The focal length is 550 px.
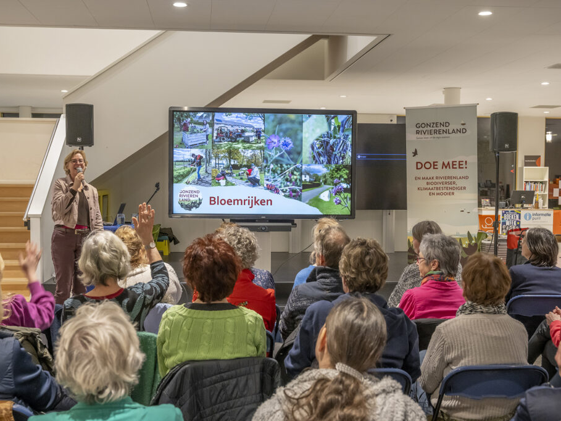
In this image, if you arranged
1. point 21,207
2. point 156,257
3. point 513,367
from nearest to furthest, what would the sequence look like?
point 513,367
point 156,257
point 21,207

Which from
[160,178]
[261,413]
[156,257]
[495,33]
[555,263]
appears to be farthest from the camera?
[160,178]

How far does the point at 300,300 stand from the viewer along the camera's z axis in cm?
269

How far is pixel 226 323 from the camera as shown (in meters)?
2.06

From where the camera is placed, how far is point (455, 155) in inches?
282

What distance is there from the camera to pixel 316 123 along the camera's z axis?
251 inches

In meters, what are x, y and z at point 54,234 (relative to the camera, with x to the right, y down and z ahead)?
(-2.03, 0.22, 4.86)

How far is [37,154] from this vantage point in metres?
10.6

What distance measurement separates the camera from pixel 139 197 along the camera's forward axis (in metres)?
9.77

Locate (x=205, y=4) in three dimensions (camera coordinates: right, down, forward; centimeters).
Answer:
(-67, -186, 492)

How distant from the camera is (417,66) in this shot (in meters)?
7.73

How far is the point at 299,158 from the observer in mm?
6384

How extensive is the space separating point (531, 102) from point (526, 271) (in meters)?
8.95

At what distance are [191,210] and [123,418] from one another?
501cm

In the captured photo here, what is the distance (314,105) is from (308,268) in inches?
354

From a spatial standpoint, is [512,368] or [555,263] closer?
[512,368]

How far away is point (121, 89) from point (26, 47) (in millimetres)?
4785

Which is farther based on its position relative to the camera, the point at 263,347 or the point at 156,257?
the point at 156,257

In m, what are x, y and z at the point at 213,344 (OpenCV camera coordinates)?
(-0.25, 0.50, 2.03)

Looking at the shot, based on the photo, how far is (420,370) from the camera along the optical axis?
2.27 meters

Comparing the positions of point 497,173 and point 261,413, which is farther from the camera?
point 497,173

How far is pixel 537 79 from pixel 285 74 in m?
4.05

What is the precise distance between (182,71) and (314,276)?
5198 mm
